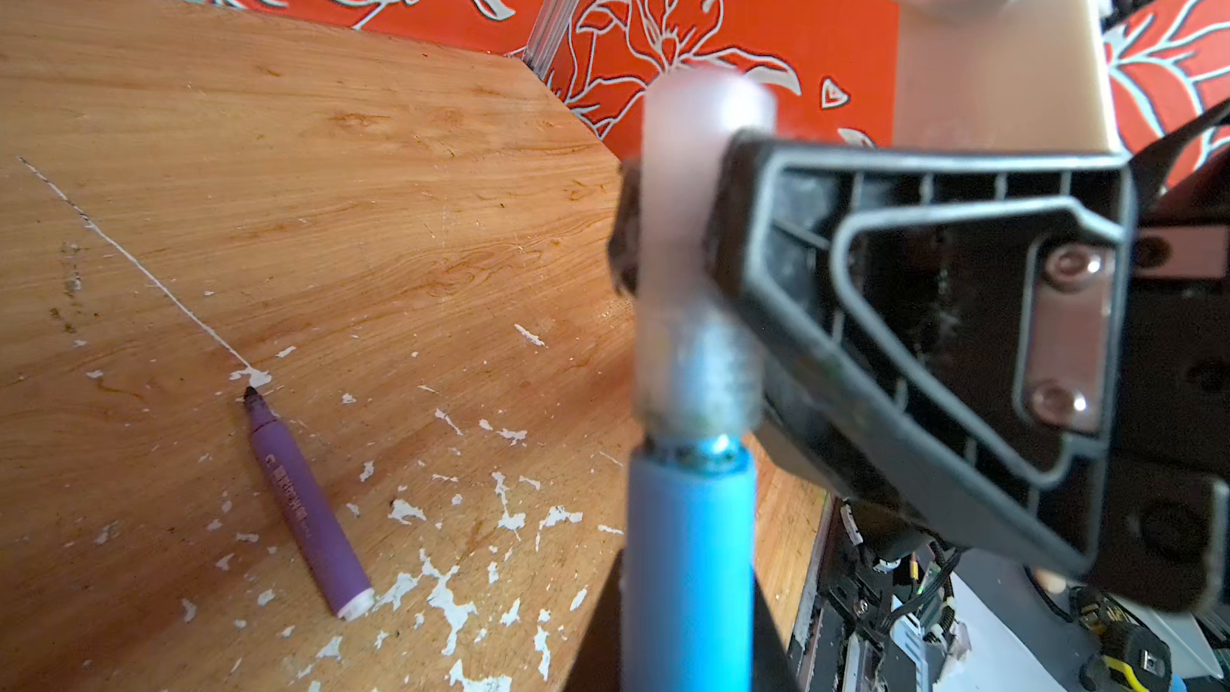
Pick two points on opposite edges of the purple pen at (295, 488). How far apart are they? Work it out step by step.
True span ≈ 12.1 cm
Edge pixels: (245, 391), (360, 615)
Span in the image = sqrt((360 - 245)^2 + (615 - 391)^2) = 252 px
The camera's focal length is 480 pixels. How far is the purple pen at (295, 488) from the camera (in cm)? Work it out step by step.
Depth = focal length * true span / span in the image = 480 * 12.1 / 252 = 23.0 cm
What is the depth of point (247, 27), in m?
0.438
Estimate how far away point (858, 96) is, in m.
0.651
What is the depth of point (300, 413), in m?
0.261
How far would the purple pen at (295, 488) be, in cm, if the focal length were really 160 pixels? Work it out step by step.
Depth = focal length * true span / span in the image = 160 * 12.1 / 252 = 7.7 cm
